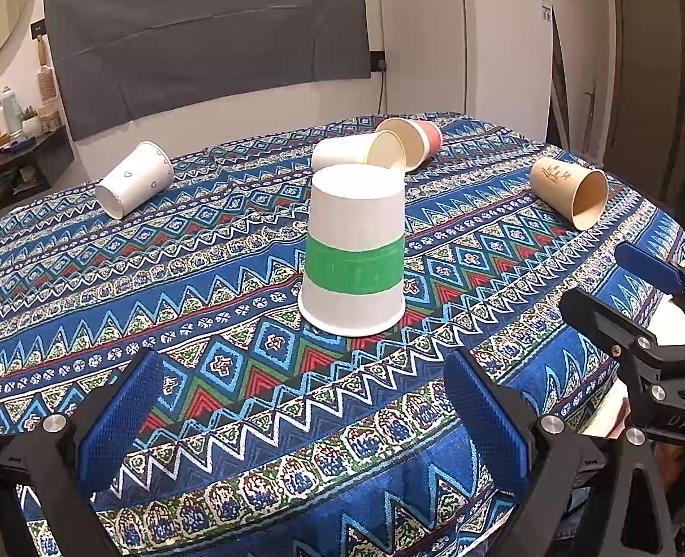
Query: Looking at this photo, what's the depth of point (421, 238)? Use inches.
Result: 12.3 in
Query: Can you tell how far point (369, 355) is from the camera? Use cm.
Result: 21.0 cm
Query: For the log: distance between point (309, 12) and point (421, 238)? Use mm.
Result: 1147 mm
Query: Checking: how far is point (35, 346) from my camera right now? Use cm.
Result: 19.9 cm
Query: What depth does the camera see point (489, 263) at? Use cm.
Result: 27.9 cm
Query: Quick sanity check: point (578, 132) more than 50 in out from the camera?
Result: yep
